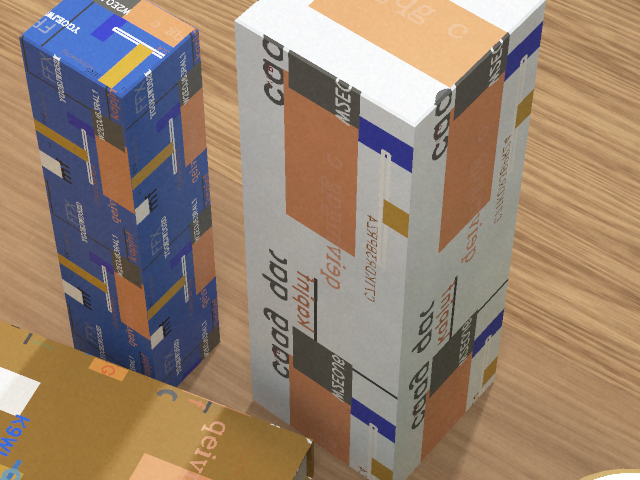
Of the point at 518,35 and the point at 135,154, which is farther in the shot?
the point at 135,154

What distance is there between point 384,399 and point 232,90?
51.51 inches

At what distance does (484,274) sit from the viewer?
67.7 centimetres

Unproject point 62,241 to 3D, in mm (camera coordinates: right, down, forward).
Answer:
(-97, 1, 705)

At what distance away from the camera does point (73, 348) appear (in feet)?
2.411

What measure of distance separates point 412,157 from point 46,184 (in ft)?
0.565

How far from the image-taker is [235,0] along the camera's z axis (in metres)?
2.044

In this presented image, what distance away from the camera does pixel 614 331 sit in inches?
69.87

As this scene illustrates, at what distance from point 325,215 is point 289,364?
0.105 m

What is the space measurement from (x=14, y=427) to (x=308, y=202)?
0.165m

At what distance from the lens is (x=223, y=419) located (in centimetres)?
71.4

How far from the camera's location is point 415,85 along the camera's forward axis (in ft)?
1.850

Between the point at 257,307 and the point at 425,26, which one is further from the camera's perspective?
the point at 257,307

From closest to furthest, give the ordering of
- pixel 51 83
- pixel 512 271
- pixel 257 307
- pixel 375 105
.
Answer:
pixel 375 105, pixel 51 83, pixel 257 307, pixel 512 271

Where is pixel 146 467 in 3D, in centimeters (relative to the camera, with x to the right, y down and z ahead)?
(-6.5, 8.5, 70.1)

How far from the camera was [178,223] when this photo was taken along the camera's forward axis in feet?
2.241

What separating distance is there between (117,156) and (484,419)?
201mm

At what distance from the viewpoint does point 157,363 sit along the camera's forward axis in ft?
2.388

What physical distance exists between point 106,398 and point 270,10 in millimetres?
201

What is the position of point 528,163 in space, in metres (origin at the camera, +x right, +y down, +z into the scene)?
(0.211, -0.077, 1.902)

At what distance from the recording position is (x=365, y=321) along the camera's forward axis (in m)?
0.649

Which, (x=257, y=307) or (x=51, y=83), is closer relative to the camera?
(x=51, y=83)

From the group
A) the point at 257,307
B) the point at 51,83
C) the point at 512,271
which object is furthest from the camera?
the point at 512,271
